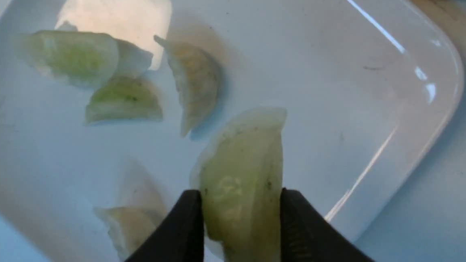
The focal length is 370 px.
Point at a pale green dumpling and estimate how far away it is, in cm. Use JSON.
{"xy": [122, 101], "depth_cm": 22.2}
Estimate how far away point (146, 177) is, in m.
0.228
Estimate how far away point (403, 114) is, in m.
0.199
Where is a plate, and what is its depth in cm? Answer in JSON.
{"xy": [329, 50], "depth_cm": 20.9}
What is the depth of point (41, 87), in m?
0.239
